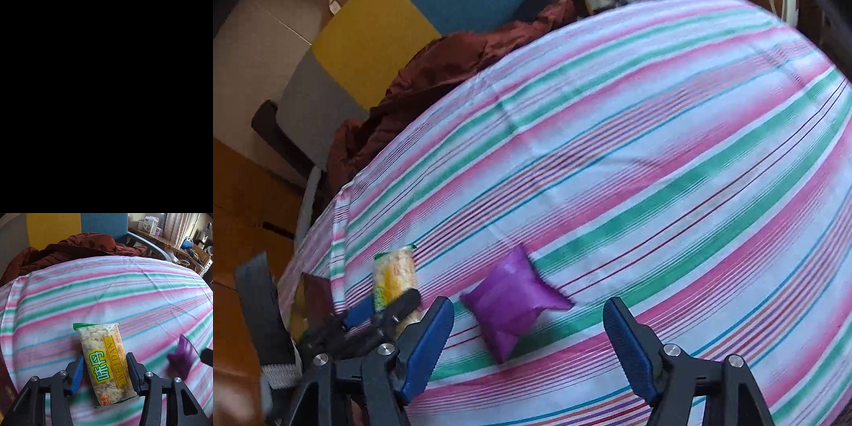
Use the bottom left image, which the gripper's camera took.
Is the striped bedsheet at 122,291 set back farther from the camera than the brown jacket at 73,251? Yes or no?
No.
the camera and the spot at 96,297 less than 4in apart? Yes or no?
No.
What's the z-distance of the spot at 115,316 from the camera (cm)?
It's roughly 16.5cm from the lens.
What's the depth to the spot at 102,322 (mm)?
Roughly 156mm from the viewpoint.
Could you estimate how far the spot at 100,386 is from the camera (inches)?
3.6in.
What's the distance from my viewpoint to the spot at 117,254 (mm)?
That's 328mm.
